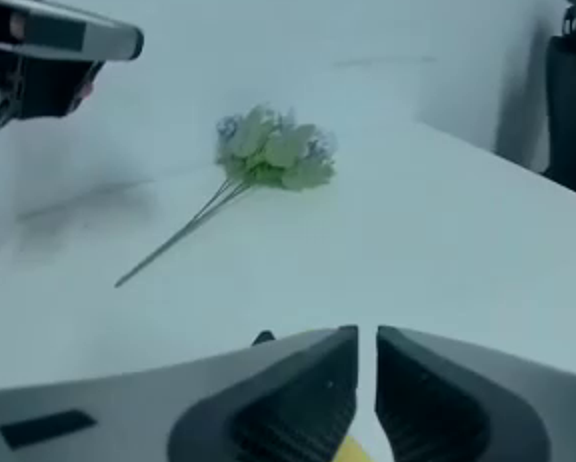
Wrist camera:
Question: which is nearer, point x=401, y=185 or point x=443, y=119
(1) point x=443, y=119
(2) point x=401, y=185
Answer: 2

Question: 20 inches: is point x=255, y=161 farther than that from the camera?
(1) Yes
(2) No
Answer: 2

Question: Please report the distance between the lens and point x=353, y=131.
(1) 6.6 inches
(2) 22.6 inches
(3) 12.2 inches
Answer: 2

